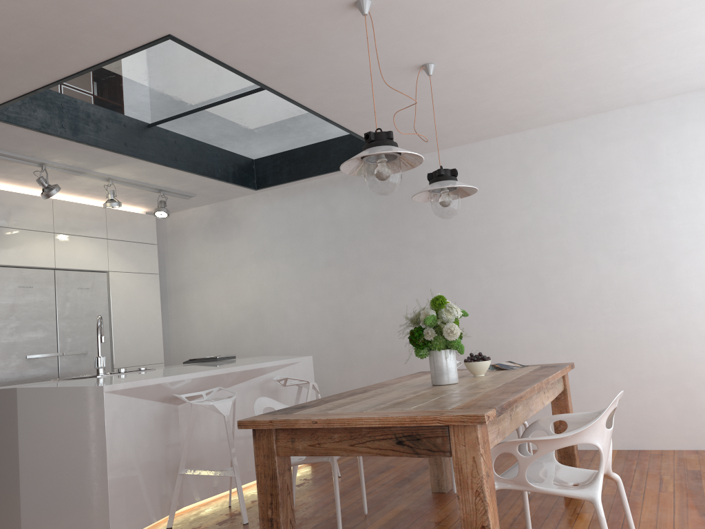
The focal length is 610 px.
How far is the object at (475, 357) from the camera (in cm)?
325.7
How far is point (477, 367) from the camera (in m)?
3.212
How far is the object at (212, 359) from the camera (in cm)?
502.3
